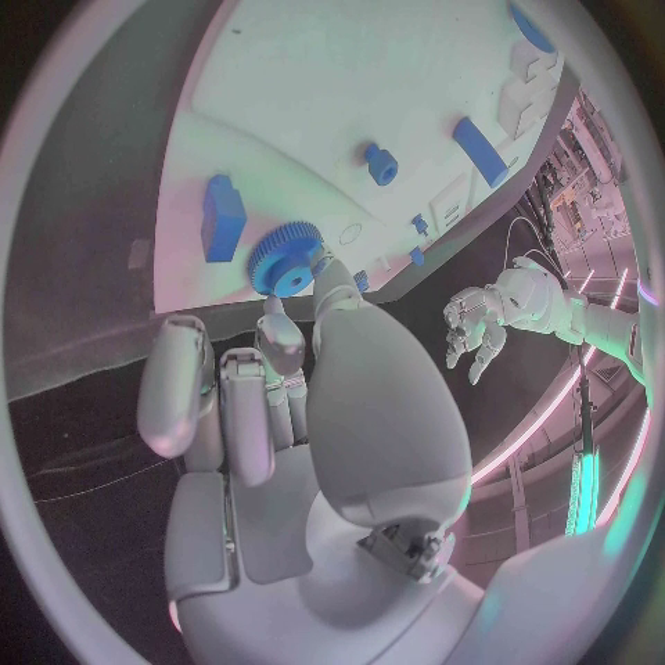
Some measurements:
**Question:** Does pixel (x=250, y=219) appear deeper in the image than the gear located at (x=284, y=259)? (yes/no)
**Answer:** no

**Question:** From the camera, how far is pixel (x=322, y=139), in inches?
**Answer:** Pixel (x=322, y=139) sits about 2.5 inches away.

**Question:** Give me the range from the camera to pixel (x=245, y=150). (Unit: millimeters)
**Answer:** That's 60 millimeters.

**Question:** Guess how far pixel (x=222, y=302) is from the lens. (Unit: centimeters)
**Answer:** Somewhere near 14.8 centimeters.

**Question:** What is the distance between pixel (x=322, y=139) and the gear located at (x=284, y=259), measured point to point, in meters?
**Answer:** Looks like 0.069 meters.

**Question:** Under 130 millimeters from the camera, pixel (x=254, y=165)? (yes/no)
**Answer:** yes

